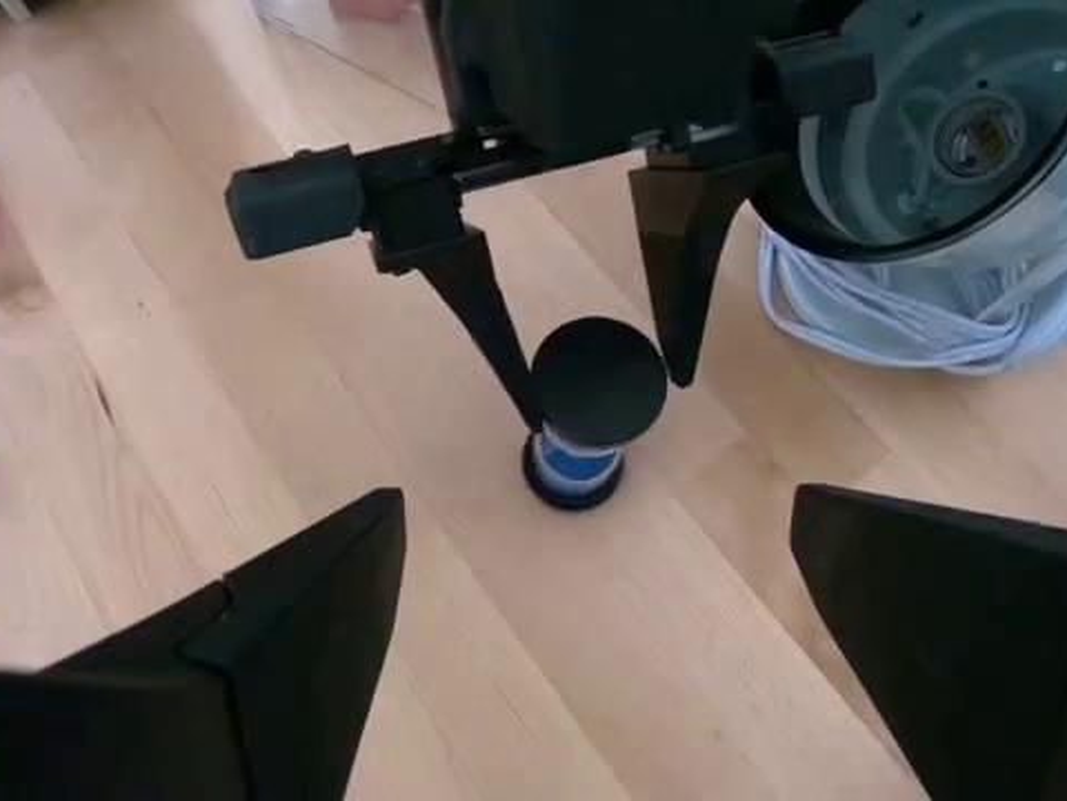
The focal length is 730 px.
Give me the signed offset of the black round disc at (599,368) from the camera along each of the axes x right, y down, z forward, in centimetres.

(1.9, -1.0, 23.8)

